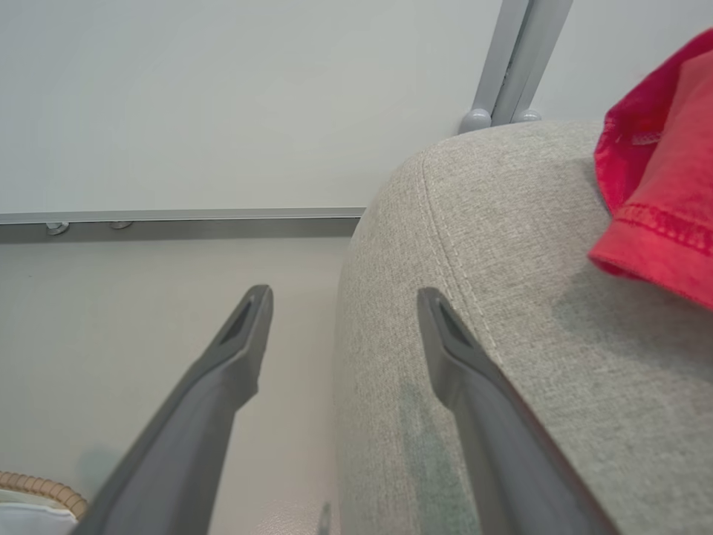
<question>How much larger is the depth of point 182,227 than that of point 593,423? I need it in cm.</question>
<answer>Point 182,227 sits deeper in the scene than point 593,423, by 52.0 centimeters.</answer>
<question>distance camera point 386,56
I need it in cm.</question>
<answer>The depth of point 386,56 is 42.0 centimeters.</answer>
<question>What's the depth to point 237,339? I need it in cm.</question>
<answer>The z-distance from the camera to point 237,339 is 8.5 centimeters.</answer>
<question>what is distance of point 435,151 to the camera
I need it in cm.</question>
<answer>The image puts point 435,151 at a depth of 22.6 centimeters.</answer>
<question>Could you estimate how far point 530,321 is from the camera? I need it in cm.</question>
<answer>The camera's distance to point 530,321 comes out to 12.9 centimeters.</answer>
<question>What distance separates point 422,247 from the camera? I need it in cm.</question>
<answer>Along the camera's viewing axis, point 422,247 is 17.6 centimeters out.</answer>
